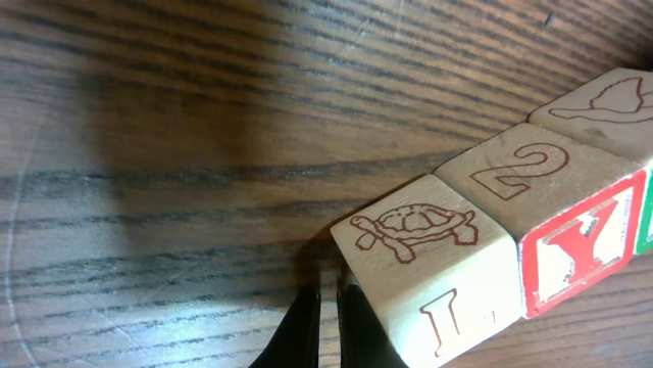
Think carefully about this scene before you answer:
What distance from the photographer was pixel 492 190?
0.08 metres

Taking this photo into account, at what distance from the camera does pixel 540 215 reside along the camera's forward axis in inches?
2.74

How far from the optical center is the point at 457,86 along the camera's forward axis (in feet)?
0.26

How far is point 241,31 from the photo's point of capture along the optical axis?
6.1 centimetres

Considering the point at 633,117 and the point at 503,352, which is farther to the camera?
the point at 503,352

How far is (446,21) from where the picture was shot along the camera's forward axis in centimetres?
7.0

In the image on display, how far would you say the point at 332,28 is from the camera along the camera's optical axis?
0.07m

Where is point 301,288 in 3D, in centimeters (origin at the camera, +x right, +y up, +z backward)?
(-0.8, -2.9, -9.4)

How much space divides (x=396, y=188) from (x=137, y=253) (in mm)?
64

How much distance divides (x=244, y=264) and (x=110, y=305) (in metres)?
0.03

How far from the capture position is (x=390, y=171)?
8.4 cm

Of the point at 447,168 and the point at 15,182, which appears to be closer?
the point at 15,182

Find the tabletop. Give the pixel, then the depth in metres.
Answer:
[153, 153], 0.066 metres

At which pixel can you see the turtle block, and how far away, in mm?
[418,230], 77 mm

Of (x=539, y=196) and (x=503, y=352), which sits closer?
(x=539, y=196)

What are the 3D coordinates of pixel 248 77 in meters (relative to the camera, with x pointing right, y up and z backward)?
(-0.015, 0.021, -0.064)

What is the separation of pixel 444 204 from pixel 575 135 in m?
0.04

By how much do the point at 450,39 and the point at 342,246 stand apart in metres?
0.05

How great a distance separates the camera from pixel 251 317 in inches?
3.68
